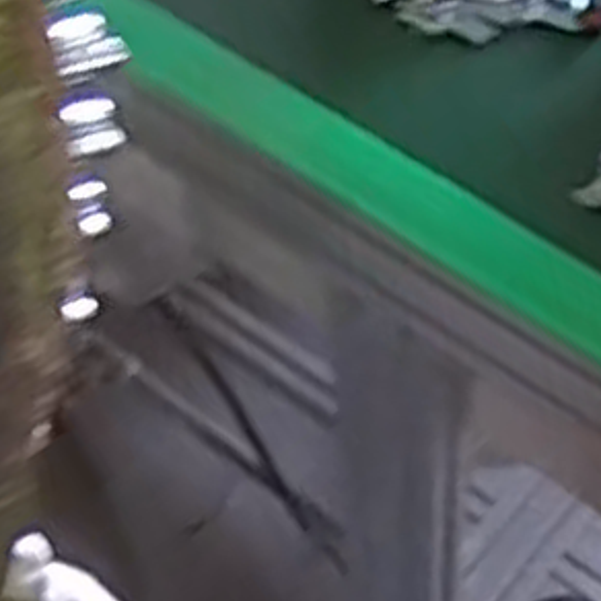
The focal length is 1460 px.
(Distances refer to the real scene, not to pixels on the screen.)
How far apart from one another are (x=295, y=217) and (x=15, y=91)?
638 millimetres

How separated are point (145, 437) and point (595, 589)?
1.572ft

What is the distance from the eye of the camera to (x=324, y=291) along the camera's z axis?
849 mm

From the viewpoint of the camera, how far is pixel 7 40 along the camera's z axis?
0.16m

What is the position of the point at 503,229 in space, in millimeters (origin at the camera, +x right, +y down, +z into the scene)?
(103, -36, 736)

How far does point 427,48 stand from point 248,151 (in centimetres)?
12.6

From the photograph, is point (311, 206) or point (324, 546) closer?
point (311, 206)

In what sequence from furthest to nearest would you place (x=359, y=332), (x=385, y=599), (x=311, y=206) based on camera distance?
(x=385, y=599), (x=359, y=332), (x=311, y=206)

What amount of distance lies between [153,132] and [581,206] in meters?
0.25

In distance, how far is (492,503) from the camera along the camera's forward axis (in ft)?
4.66

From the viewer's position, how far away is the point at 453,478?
0.96m

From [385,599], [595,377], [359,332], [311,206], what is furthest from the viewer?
[385,599]

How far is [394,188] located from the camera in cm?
75.9

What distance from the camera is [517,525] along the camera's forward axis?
1.41 m

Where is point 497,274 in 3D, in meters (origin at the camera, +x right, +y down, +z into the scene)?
(0.097, -0.013, 0.718)

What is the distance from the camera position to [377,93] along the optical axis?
0.81 m

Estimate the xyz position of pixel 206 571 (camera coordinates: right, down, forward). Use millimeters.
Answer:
(-95, 275, 1522)

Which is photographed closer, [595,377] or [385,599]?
[595,377]

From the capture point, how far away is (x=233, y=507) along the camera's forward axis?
4.913ft

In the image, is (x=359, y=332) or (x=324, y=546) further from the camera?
(x=324, y=546)

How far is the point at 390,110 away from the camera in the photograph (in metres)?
0.80

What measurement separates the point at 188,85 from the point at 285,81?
0.179 ft

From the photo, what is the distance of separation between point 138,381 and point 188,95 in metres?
0.75
